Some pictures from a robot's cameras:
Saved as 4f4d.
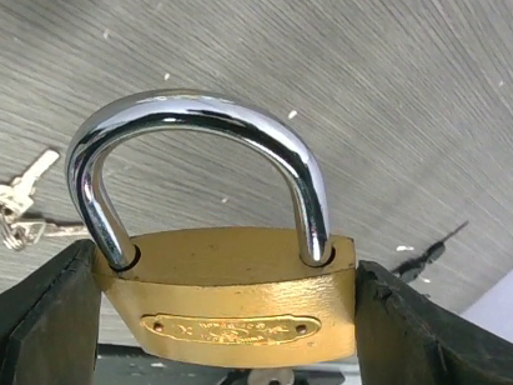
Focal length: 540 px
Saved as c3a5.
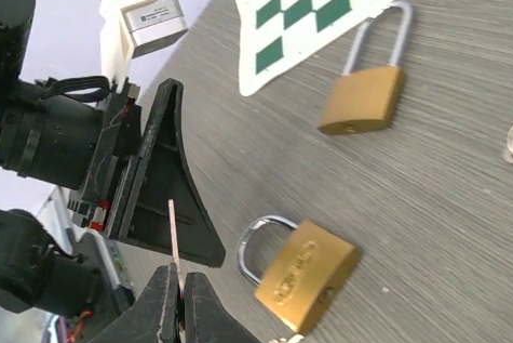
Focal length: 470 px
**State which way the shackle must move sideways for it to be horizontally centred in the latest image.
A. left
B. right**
A

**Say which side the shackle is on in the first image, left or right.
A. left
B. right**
A

